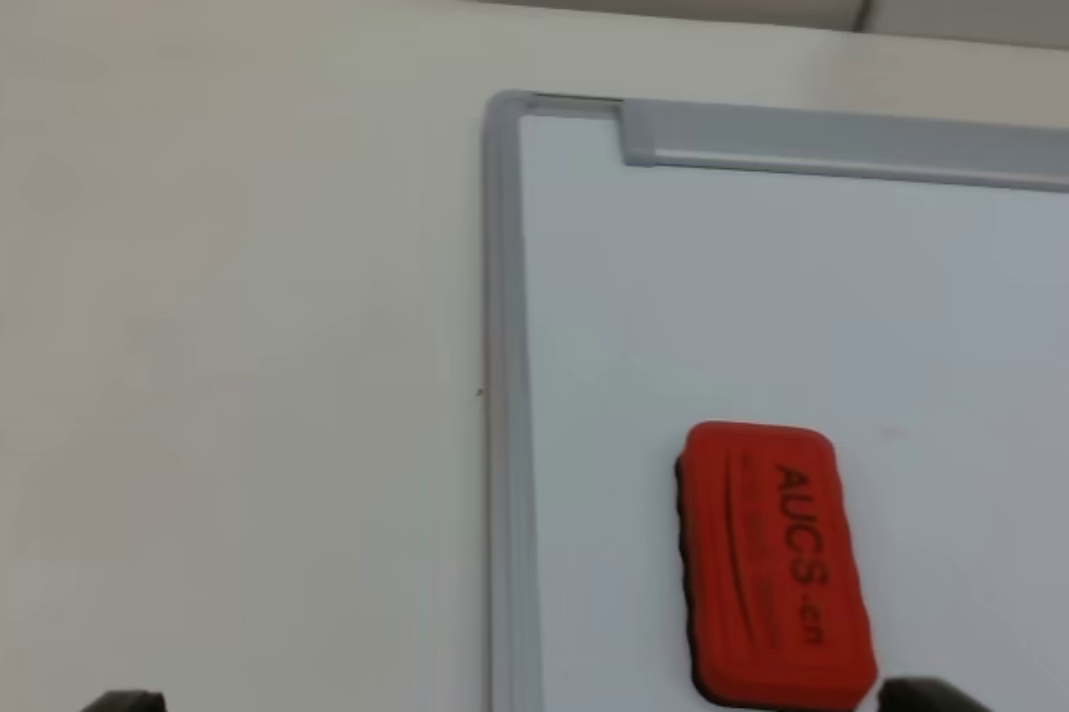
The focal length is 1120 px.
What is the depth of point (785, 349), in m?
0.482
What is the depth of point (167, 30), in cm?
59.7
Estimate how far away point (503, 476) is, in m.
0.426
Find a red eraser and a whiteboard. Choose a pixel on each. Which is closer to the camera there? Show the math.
Red eraser: pixel (780, 635), depth: about 37.7 cm
Whiteboard: pixel (881, 314), depth: about 49.9 cm
Compare the depths: 37.7 < 49.9
Closer: red eraser
